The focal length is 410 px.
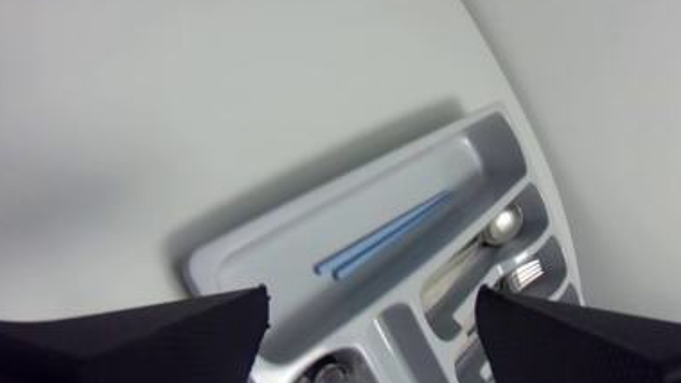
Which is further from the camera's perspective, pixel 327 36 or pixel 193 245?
pixel 327 36

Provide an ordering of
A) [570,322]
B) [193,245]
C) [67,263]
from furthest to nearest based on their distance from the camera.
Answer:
[193,245]
[67,263]
[570,322]

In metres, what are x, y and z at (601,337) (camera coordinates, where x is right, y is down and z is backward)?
(0.043, 0.025, -0.055)

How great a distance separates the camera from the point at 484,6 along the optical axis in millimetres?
555

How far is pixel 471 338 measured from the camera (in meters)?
0.362

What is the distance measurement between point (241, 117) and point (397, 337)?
0.197 metres

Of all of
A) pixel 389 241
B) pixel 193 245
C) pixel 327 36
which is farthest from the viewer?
pixel 327 36

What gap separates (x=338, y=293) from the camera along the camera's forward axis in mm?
289

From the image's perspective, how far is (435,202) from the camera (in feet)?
1.252

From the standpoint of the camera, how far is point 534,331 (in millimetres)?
78

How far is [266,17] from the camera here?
1.070 feet

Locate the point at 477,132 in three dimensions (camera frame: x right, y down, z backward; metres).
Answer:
(0.150, -0.066, -0.432)

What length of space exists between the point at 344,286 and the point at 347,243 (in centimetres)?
3.4

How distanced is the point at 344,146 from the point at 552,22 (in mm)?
398

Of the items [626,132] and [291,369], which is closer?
[291,369]

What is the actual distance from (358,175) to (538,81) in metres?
0.429

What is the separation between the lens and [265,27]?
32.3 centimetres

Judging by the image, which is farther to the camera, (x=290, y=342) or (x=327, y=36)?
(x=327, y=36)

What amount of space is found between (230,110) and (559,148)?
514mm

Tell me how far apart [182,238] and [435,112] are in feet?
0.984

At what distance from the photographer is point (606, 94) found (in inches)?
19.21

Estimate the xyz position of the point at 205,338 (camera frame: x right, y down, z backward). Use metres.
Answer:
(-0.028, 0.030, -0.078)

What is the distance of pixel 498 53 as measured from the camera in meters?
0.576
